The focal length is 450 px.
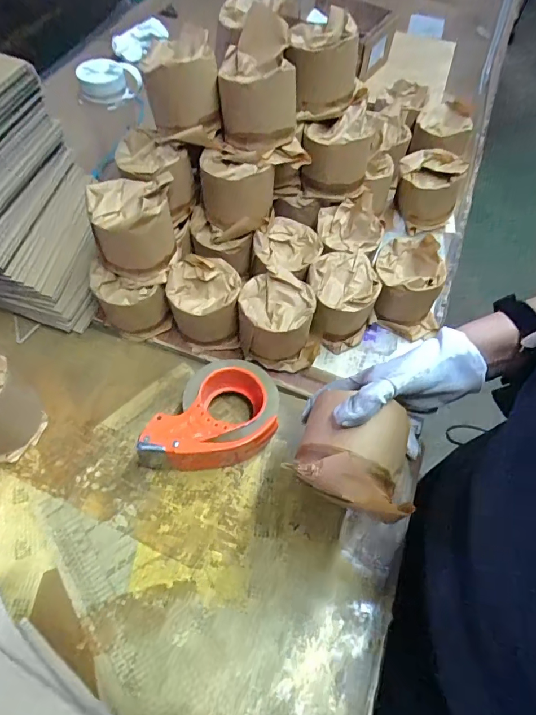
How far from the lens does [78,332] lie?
0.64 metres

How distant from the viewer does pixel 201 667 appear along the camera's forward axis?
0.44 meters

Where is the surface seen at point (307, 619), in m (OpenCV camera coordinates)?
(0.041, 0.269, 0.462)

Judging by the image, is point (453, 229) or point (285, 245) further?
point (453, 229)

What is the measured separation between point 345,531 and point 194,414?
214 mm

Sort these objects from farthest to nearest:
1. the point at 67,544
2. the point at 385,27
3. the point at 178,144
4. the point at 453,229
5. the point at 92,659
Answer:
the point at 385,27
the point at 453,229
the point at 178,144
the point at 67,544
the point at 92,659

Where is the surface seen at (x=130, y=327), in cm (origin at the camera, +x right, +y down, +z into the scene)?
(-18.8, -4.1, 61.5)

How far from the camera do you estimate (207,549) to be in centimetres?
49.1

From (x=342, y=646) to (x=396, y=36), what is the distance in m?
1.18

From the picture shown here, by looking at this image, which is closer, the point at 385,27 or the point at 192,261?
the point at 192,261

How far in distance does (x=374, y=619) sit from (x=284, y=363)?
31.0 cm

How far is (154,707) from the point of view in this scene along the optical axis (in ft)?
1.39

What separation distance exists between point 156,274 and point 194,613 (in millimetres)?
394

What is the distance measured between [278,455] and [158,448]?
0.15 meters

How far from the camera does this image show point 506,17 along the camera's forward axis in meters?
1.49

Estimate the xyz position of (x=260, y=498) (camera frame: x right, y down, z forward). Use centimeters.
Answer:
(-0.8, 16.4, 52.2)

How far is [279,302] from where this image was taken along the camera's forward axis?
1.877 feet

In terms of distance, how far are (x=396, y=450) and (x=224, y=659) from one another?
0.880 ft

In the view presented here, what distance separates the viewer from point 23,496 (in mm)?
515

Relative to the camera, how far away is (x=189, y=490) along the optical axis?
52.1 cm

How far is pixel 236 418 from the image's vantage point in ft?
1.89

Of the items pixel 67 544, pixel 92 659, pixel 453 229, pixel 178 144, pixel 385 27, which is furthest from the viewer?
pixel 385 27
